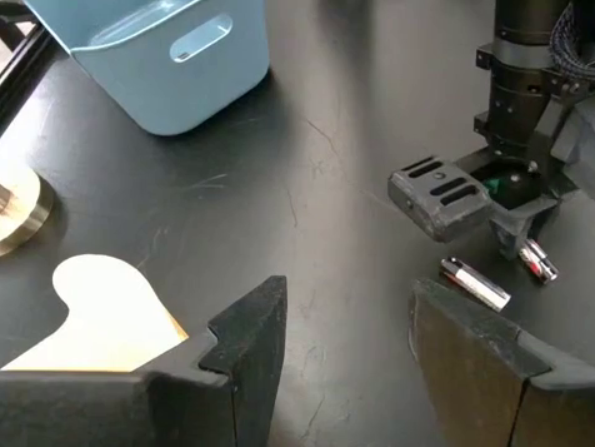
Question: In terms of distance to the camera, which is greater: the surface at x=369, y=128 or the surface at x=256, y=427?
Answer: the surface at x=369, y=128

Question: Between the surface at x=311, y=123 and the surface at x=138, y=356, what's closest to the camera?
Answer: the surface at x=138, y=356

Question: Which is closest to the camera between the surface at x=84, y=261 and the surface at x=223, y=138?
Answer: the surface at x=84, y=261

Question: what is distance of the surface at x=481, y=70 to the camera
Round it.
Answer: 42 cm

